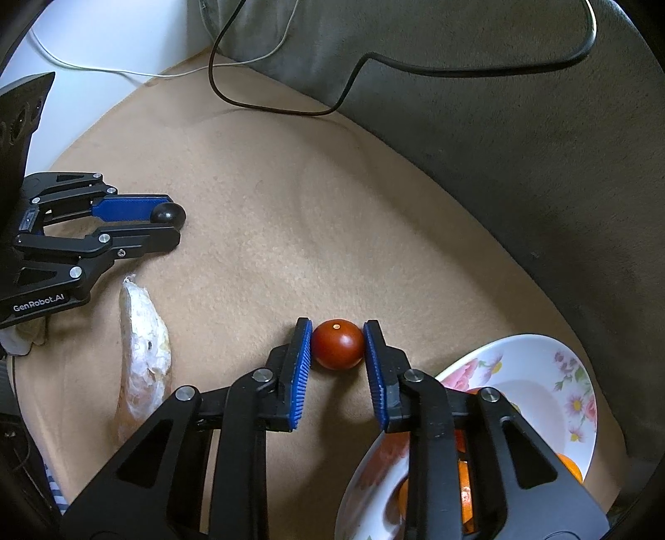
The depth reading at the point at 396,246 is 15 centimeters.
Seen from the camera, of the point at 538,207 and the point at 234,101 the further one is the point at 234,101.
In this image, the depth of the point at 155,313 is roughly 11 centimeters.
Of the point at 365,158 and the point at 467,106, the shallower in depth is the point at 467,106.
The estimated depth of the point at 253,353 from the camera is 12 centimeters.
